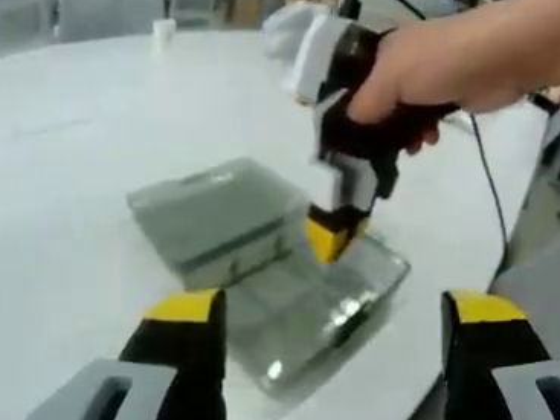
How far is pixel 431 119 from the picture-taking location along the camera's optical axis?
19.7cm

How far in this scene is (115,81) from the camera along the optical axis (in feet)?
1.953

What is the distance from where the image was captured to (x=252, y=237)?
0.293 metres

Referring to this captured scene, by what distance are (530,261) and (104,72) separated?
863 mm

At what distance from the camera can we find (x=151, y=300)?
0.261 m

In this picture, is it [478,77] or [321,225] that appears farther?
[321,225]

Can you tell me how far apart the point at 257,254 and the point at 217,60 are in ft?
2.210

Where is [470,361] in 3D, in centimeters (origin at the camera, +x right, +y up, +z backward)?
(4.5, -4.1, -6.5)

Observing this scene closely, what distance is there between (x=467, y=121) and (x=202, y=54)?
0.747 metres

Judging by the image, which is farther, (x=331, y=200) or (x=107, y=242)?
(x=107, y=242)

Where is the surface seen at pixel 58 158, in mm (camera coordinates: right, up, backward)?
(-315, 55, -375)

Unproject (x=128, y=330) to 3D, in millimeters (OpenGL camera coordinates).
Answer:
(-125, -102, -233)

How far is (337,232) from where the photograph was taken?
23.2 centimetres

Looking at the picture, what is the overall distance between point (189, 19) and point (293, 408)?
2986 mm

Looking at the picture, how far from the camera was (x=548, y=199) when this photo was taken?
6.638 ft

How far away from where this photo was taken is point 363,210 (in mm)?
222

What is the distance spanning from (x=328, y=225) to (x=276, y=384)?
0.129 metres

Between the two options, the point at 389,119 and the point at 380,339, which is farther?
the point at 380,339

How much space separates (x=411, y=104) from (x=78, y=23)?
47.62 inches

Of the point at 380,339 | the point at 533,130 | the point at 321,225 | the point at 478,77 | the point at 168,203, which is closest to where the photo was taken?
the point at 478,77

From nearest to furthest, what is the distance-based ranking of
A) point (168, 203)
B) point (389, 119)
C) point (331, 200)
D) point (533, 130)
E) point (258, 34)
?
point (389, 119), point (331, 200), point (168, 203), point (533, 130), point (258, 34)

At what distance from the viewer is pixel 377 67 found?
173 mm

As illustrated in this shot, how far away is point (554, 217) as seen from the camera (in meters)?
1.820
